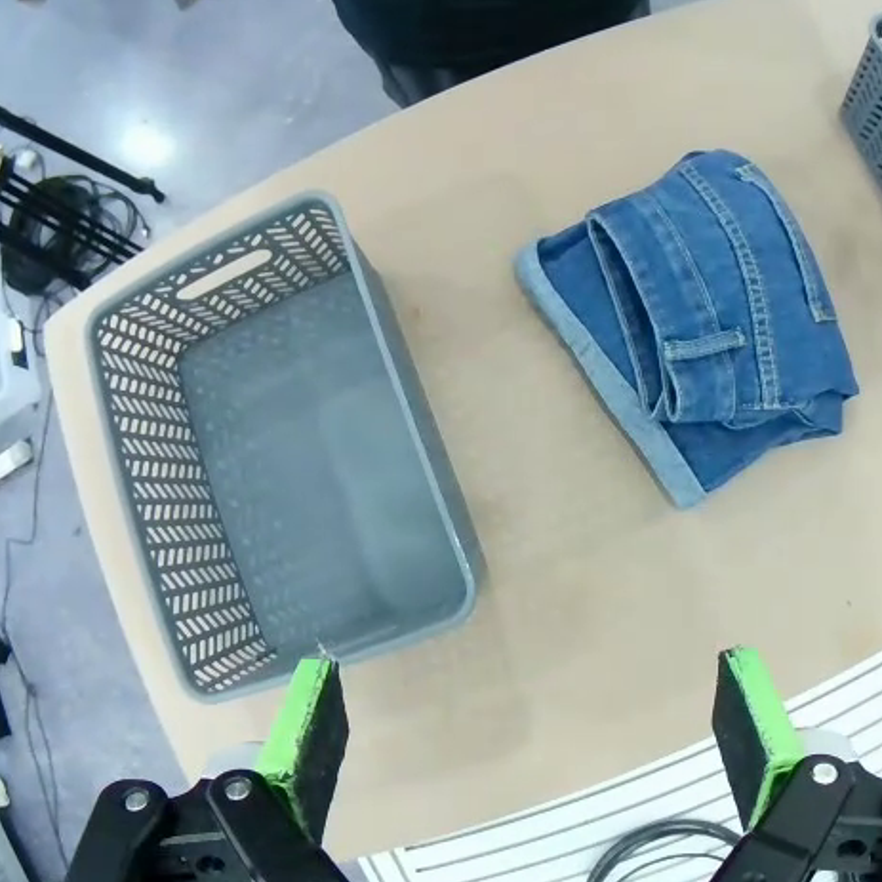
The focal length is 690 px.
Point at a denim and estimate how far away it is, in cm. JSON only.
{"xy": [686, 298], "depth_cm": 45.4}
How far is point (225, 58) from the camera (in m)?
1.573
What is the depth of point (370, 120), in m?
1.500
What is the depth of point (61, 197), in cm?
158.7
